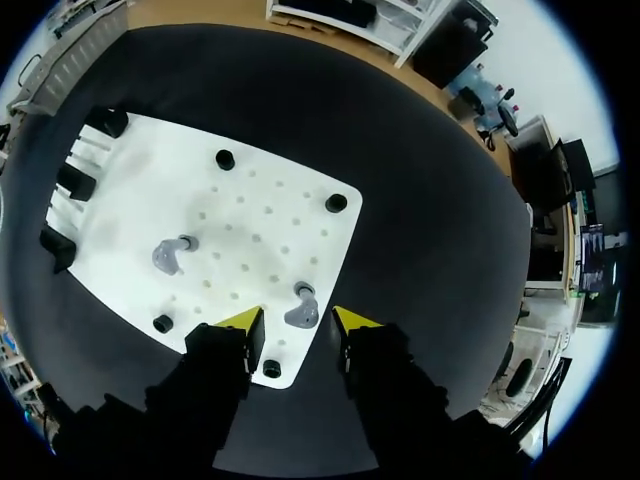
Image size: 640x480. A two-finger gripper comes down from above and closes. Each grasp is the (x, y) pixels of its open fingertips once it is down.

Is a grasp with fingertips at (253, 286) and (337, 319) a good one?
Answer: Yes

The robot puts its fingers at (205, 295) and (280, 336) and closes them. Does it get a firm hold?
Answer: No

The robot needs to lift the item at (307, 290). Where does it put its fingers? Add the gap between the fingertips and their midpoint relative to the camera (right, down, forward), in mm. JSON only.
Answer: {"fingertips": [[267, 320], [326, 279]], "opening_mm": 45, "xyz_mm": [-6, 41, 126]}

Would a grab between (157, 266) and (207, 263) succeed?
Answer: Yes

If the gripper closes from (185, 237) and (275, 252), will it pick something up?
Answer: No

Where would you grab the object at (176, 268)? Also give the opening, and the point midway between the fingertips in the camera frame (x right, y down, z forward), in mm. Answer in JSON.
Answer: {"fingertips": [[175, 214], [186, 300]], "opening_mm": 55, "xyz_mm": [-79, 15, 115]}

